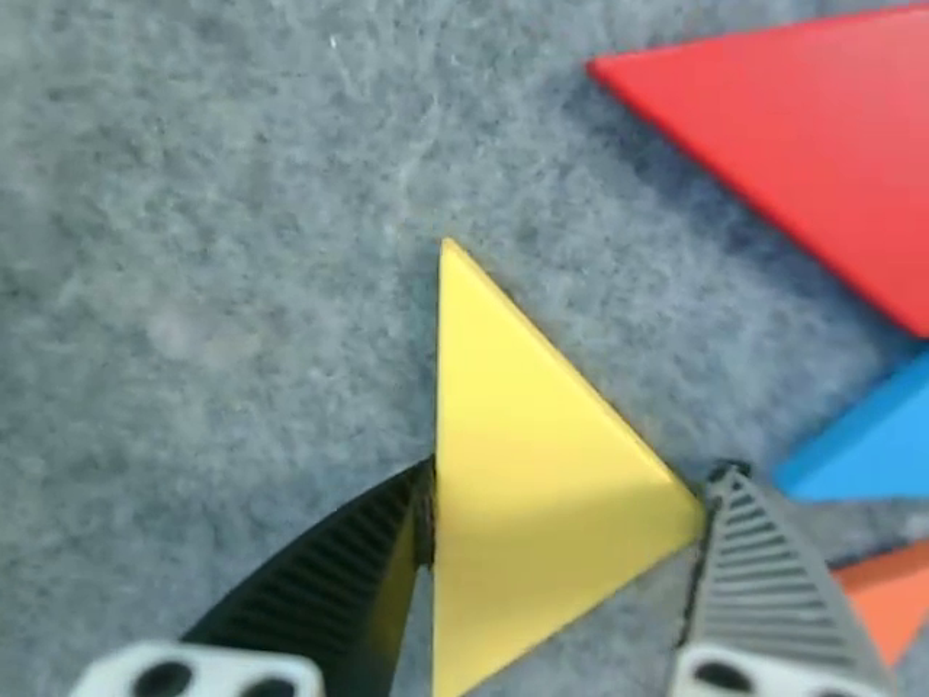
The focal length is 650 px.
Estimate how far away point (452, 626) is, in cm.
12.9
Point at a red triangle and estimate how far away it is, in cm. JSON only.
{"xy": [804, 115], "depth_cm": 8.9}
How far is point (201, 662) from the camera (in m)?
0.072
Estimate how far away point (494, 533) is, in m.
0.120
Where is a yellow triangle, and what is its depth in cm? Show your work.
Position in the image: (559, 507)
Edges: (437, 468), (671, 472)
Size in the image = sqrt((671 - 437)^2 + (472 - 468)^2) = 234 px
Real size ≈ 4.1 cm
Distance = focal length * real size / size in the image = 650 * 4.1 / 234 = 11.4 cm
